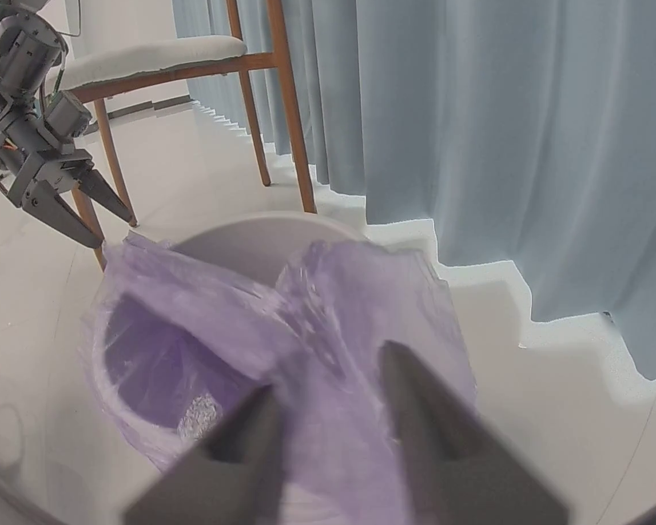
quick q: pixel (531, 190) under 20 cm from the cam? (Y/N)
N
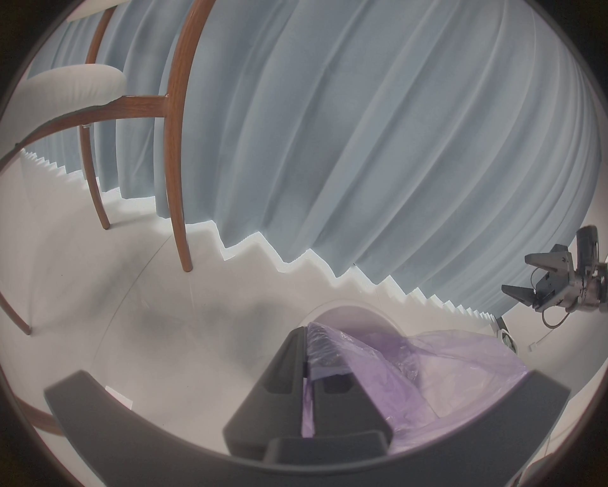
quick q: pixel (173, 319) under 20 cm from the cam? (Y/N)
N
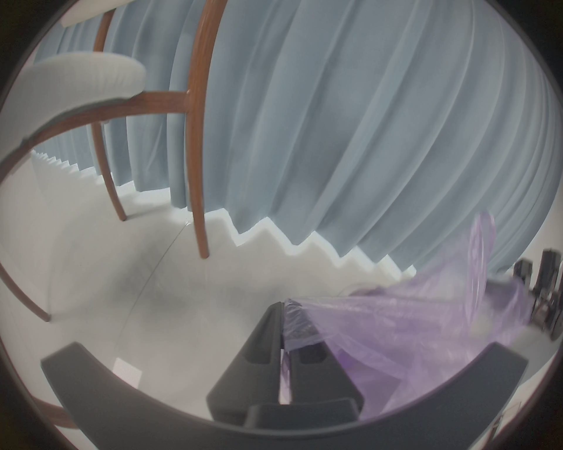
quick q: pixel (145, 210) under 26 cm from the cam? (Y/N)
N
